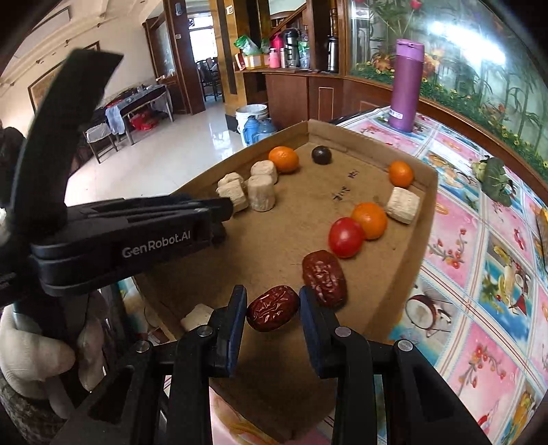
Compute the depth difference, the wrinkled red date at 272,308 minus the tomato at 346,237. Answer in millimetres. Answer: -40 millimetres
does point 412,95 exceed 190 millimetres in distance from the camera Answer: Yes
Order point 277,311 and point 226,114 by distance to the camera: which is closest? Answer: Point 277,311
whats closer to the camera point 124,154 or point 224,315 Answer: Point 224,315
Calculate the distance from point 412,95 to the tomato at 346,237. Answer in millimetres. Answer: 396 millimetres
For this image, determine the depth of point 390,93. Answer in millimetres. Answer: 873 millimetres
